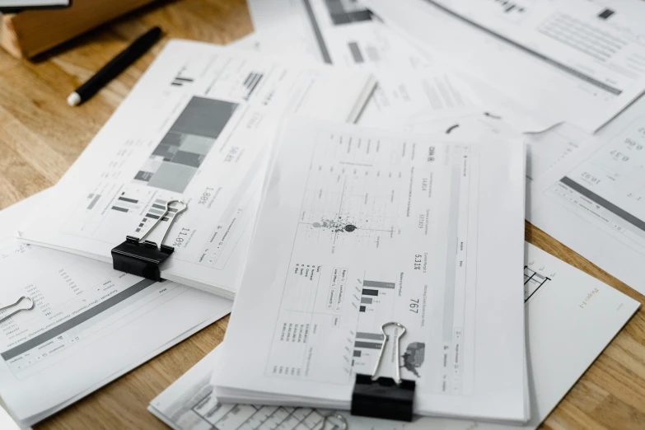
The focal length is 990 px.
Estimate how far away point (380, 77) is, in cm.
70.5
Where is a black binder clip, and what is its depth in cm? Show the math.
Position in the image: (385, 389)
Opposite edges: (380, 418), (394, 322)
Size in pixels = √((394 − 380)² + (418 − 322)²) = 97 px
True size ≈ 5.0 cm
Distance = focal length × true size ÷ size in pixels = 990 × 5.0 ÷ 97 = 51.0 cm
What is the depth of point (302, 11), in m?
0.765
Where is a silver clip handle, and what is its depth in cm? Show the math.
Position in the image: (395, 351)
Opposite edges: (394, 321), (396, 384)
Size in pixels = √((396 − 394)² + (384 − 321)²) = 63 px
True size ≈ 3.3 cm
Distance = focal length × true size ÷ size in pixels = 990 × 3.3 ÷ 63 = 51.9 cm
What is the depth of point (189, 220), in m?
0.600
